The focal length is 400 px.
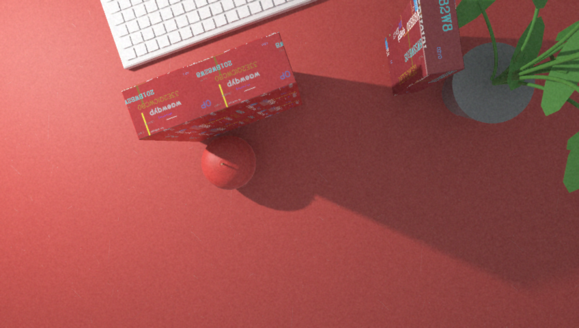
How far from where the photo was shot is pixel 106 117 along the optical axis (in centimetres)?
65.4

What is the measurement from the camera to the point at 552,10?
606mm

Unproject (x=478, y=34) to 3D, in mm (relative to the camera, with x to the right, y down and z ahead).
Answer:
(288, -197, 614)

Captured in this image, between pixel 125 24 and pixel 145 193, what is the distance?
26.8cm

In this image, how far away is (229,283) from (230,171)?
202 millimetres

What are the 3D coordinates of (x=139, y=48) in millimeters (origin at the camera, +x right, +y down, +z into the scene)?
(-234, -180, 629)

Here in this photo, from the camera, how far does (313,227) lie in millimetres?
643

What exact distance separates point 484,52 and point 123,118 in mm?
543

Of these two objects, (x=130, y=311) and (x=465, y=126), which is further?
(x=130, y=311)

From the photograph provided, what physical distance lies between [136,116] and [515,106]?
466 mm

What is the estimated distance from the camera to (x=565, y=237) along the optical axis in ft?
2.035

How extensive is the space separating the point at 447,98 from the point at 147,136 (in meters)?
0.413

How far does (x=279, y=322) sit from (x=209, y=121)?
36.3cm

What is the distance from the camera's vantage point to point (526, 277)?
0.627m

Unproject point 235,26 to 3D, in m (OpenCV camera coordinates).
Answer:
(-0.084, -0.211, 0.622)

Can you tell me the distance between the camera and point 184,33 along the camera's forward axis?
0.623m

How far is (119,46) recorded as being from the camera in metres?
0.633

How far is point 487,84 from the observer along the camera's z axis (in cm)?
52.6

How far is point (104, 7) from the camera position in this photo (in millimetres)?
632
